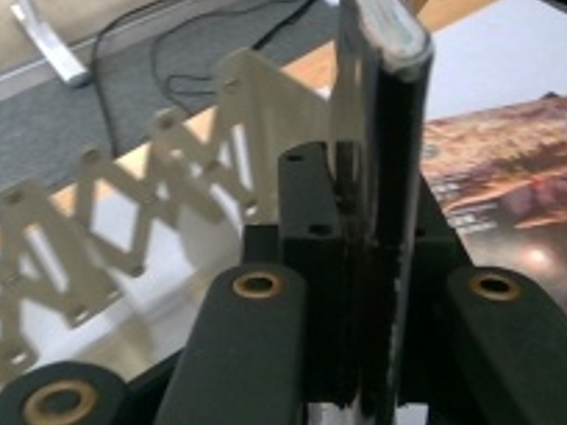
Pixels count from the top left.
- Which one is more distant from the lens: the surface at x=162, y=51 or the surface at x=476, y=120? Answer in JSON.
- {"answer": "surface at x=162, y=51"}
- How far does the camera sit from the surface at x=262, y=279? Measure in centimeters. Answer in JSON.
- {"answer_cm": 7.9}
- Tell me how far into the scene the surface at x=184, y=20 sits, measured from the camera. Measure in centimeters. Answer in JSON.
- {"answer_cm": 194.0}
- How far away does the surface at x=451, y=423 sit from the point where this was shot? Measure in centimeters. Answer in JSON.
- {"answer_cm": 7.8}
- Compute the depth of the surface at x=423, y=298 in camera coordinates. Measure in centimeters. Answer in JSON.
- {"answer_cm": 8.3}
